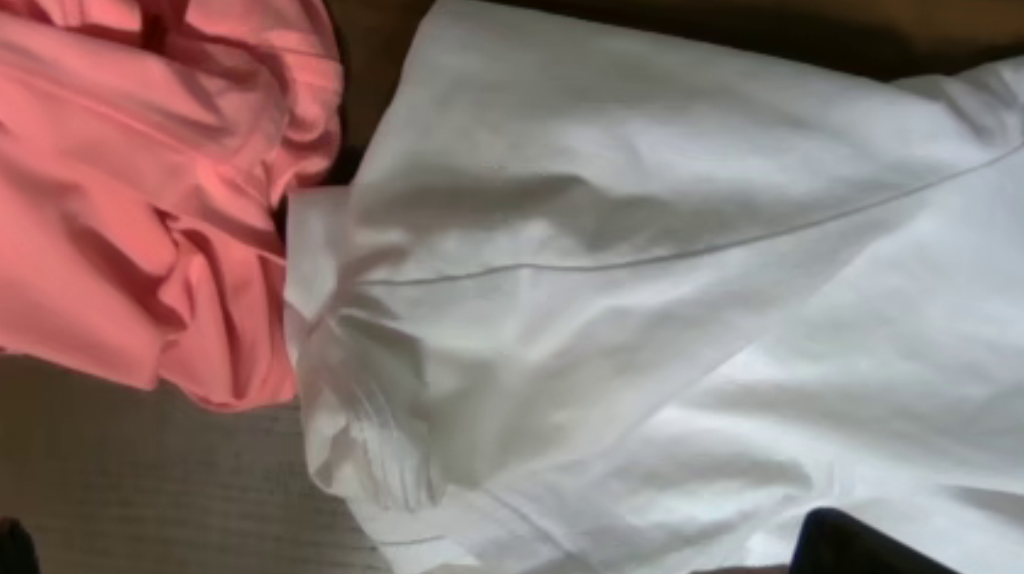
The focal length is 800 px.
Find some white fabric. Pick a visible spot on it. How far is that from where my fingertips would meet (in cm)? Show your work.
Where the fingertips would meet: pixel (388, 552), depth ≈ 9.5 cm
White fabric: pixel (714, 287), depth ≈ 22.3 cm
Forward = object depth - fingertip depth = 22.3 - 9.5 = 12.8 cm
Right of the fingertips ≈ 9.0 cm
Down from the fingertips ≈ -3.0 cm
Straight-line distance = √(forward² + right² + down²) = √(12.8² + 9.0² + (-3.0)²) = 15.9 cm
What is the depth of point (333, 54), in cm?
23.4
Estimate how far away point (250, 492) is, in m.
0.28
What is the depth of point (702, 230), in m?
0.22
